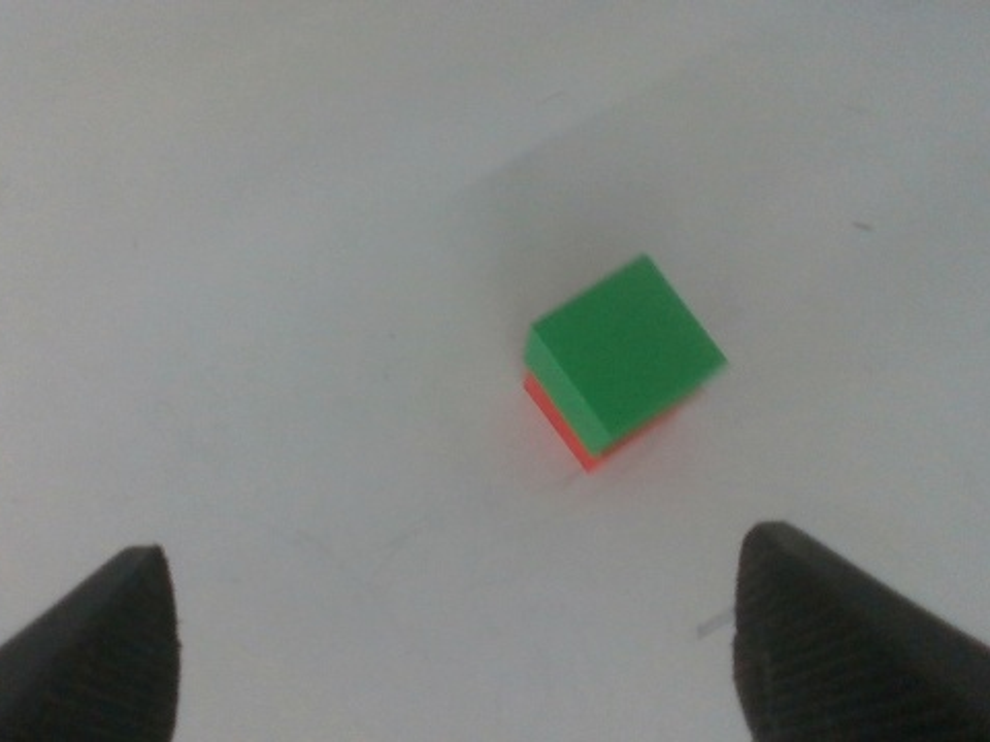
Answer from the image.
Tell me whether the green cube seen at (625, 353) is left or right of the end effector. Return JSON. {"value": "right"}
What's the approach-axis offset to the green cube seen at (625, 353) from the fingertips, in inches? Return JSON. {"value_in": 7.2}
